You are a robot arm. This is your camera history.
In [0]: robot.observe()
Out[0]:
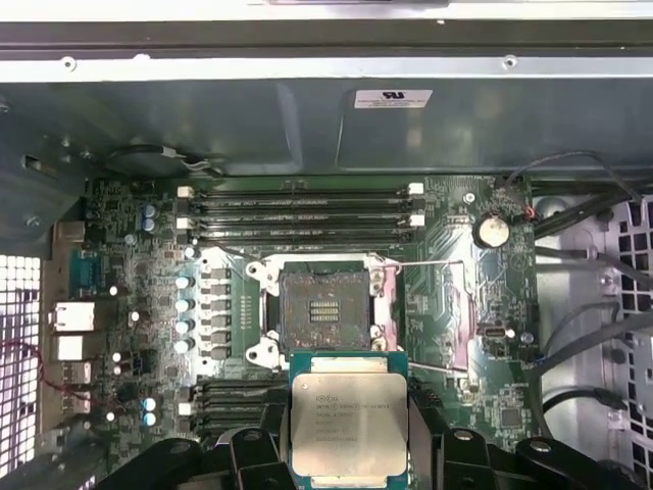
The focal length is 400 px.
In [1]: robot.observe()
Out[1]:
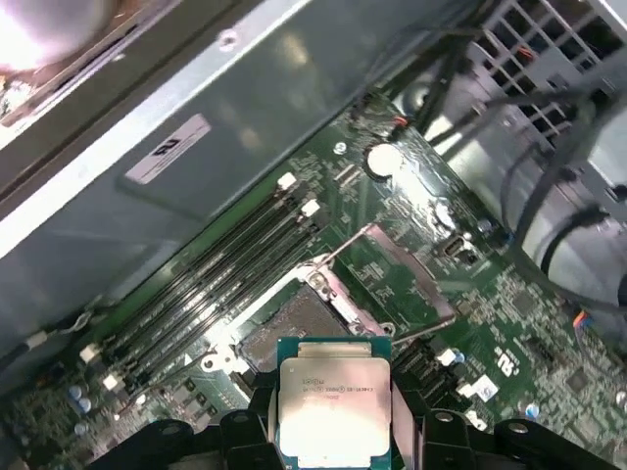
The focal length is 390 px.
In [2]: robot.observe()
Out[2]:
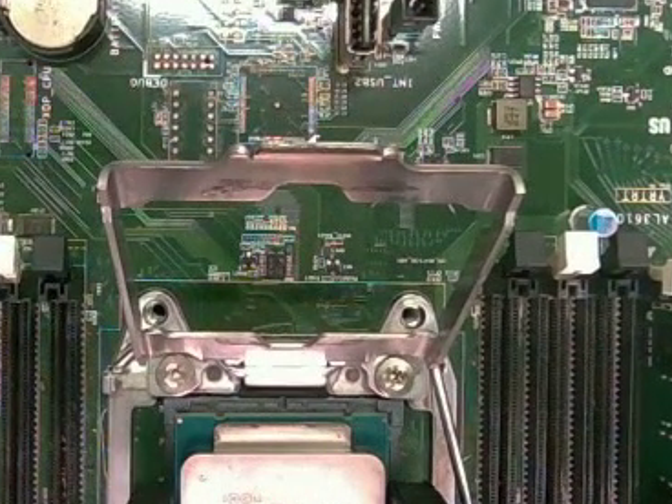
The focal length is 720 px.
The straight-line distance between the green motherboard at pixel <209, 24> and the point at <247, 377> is 0.078m.
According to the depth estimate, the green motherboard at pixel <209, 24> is 0.158m from the camera.
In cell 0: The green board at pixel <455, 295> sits 0.271m from the camera.
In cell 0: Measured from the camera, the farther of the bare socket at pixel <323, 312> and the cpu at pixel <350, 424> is the bare socket.
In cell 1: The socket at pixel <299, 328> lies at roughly 0.233m from the camera.
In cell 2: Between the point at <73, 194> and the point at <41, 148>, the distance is 0.013m.
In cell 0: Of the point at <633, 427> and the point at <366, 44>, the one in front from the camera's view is the point at <366, 44>.
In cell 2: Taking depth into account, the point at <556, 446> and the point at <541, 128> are 0.071m apart.
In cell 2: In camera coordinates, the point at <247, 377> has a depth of 0.155m.
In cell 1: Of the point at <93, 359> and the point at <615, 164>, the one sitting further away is the point at <93, 359>.
